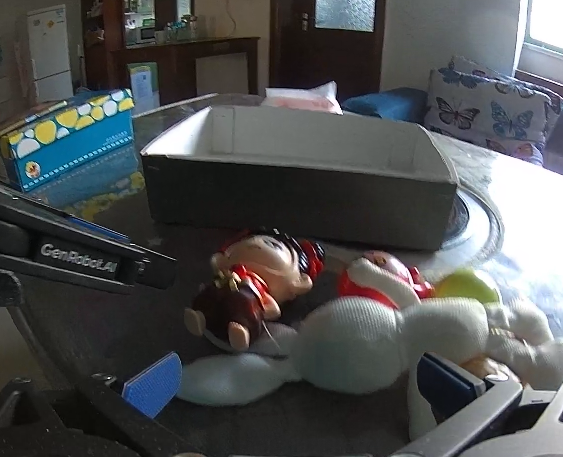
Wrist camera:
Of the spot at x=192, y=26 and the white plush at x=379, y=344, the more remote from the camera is the spot at x=192, y=26.
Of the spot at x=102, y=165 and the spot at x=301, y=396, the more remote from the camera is the spot at x=102, y=165.
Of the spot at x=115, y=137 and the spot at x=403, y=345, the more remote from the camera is the spot at x=115, y=137.
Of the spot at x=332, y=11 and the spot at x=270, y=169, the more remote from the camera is the spot at x=332, y=11.
